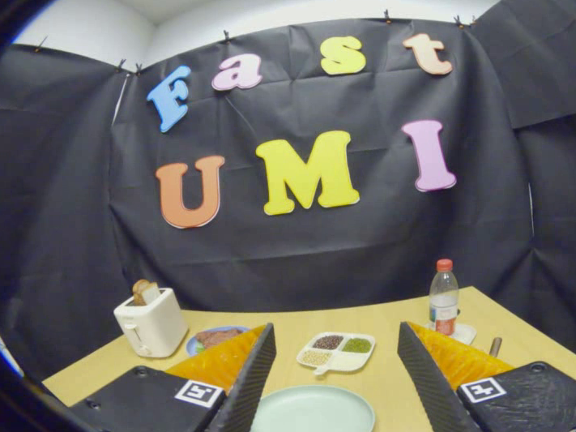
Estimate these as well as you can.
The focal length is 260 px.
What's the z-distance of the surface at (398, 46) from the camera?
~83.1 cm

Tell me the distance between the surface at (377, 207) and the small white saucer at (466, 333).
~57.0 cm

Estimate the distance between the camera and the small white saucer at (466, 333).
~43.0 cm

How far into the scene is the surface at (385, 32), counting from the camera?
~83.6 cm

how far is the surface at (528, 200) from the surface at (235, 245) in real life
~117.4 cm

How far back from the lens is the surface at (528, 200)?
~69.3 cm

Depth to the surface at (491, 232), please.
~76.8 cm

